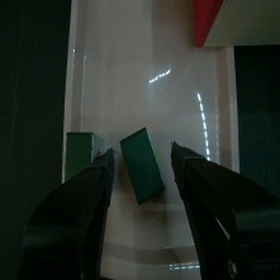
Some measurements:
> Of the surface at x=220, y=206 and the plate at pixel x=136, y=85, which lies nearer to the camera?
surface at x=220, y=206
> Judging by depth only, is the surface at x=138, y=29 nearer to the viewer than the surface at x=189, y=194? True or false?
False
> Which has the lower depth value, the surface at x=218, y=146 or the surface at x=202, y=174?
surface at x=202, y=174
